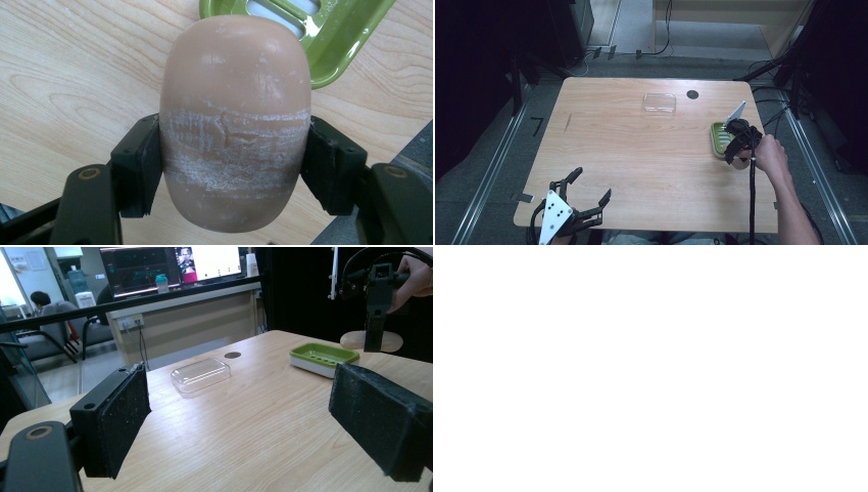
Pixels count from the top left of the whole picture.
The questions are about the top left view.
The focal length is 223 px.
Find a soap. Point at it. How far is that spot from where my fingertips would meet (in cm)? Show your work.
Where the fingertips would meet: pixel (233, 135), depth ~ 11.2 cm
Soap: pixel (235, 123), depth ~ 6.8 cm
Ahead = object depth - fingertip depth = 6.8 - 11.2 = -4.4 cm
Right of the fingertips ~ -0.3 cm
Down from the fingertips ~ -0.6 cm
Distance = sqrt(ahead**2 + right**2 + down**2) = sqrt((-4.4)**2 + (-0.3)**2 + (-0.6)**2) = 4.5 cm
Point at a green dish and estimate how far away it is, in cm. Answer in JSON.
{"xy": [327, 46], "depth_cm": 14.9}
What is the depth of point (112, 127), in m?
0.181
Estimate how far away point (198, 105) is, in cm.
6.9
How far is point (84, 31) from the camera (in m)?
0.154
